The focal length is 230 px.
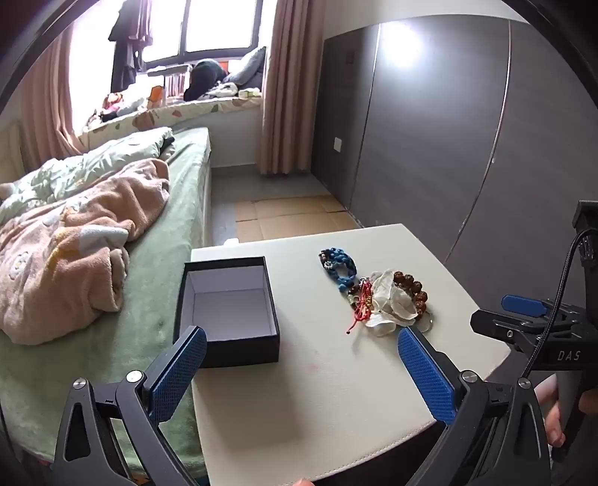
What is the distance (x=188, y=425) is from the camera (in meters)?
0.17

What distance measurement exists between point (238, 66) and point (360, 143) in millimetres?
1372

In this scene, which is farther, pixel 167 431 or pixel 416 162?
pixel 416 162

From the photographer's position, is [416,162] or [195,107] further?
[195,107]

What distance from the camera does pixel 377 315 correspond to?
0.918ft

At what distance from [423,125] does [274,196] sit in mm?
1041

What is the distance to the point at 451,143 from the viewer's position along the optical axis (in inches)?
23.63

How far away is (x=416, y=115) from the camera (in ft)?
2.33

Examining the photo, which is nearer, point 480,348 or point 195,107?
point 480,348

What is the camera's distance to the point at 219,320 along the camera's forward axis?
270 millimetres

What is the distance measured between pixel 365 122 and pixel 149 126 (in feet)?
4.83

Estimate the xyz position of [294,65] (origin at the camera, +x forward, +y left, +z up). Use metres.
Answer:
(1.136, 0.042, 1.303)

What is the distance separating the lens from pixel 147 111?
3.686 ft

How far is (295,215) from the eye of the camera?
133.2 centimetres

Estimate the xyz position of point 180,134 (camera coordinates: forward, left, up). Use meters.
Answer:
(1.147, 0.758, 0.789)

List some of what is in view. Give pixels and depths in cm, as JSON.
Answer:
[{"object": "table", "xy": [336, 393], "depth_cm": 21.6}, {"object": "box", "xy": [228, 310], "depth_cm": 28.3}]

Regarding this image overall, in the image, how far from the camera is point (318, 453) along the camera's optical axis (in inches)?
6.39

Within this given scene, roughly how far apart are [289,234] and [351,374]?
1.00 m
